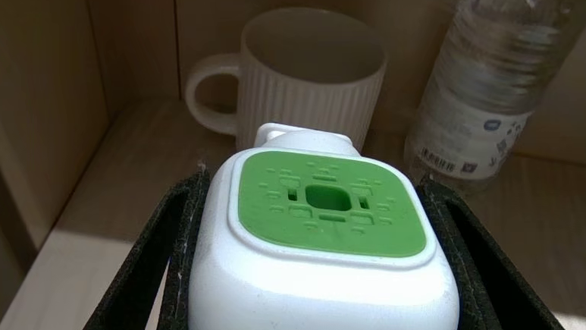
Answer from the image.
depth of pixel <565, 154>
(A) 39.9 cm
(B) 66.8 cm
(A) 39.9 cm
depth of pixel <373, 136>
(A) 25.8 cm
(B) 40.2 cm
(B) 40.2 cm
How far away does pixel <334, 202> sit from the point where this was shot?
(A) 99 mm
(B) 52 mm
(A) 99 mm
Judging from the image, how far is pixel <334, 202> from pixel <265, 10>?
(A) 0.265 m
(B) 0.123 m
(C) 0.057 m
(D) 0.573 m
(A) 0.265 m
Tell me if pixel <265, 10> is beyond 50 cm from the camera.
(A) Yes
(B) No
(B) No
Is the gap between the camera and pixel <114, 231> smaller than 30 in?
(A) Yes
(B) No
(A) Yes
